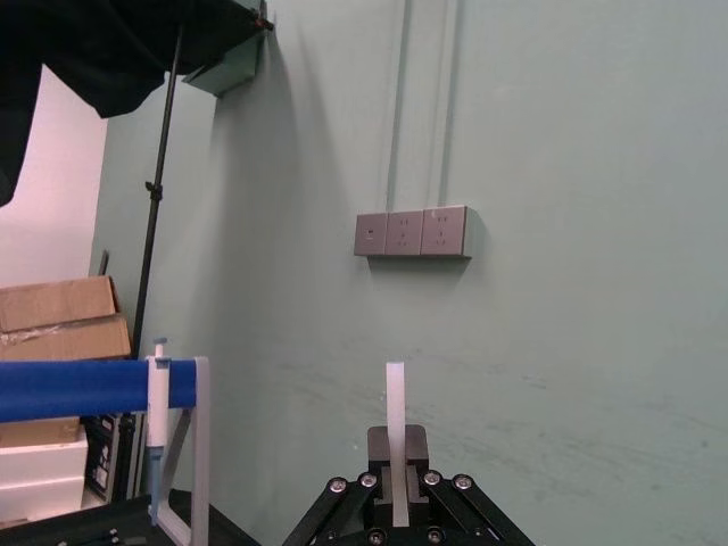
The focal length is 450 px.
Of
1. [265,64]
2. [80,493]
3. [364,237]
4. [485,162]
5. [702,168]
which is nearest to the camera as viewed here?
[702,168]

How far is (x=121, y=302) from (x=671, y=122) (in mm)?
2072

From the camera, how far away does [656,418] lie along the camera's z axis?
1.883 feet

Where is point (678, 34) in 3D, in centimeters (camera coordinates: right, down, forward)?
(42.2, -33.4, 60.4)

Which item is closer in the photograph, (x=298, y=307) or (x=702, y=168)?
(x=702, y=168)

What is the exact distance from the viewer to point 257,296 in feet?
4.019

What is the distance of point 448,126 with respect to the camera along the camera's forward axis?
33.23 inches

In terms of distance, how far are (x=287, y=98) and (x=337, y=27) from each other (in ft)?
0.744

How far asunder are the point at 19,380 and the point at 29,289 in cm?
128.5

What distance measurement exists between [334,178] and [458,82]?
1.161ft

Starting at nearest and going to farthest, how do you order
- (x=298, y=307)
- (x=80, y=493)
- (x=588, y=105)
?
(x=588, y=105) → (x=298, y=307) → (x=80, y=493)

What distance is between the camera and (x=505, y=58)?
775 mm

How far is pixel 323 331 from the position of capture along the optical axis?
1027mm

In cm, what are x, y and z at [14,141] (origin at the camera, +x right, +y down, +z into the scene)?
(-83.5, -32.7, 104.6)

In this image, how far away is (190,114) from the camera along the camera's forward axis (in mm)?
1637

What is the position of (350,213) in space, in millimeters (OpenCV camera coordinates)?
(-39, -150, 1004)

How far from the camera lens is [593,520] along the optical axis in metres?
0.612

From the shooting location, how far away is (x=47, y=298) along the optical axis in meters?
1.565

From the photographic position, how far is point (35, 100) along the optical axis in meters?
1.088

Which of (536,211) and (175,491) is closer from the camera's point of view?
(536,211)

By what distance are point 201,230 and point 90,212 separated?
1.255m

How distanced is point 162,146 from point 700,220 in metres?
1.103

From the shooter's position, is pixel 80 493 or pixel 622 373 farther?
pixel 80 493
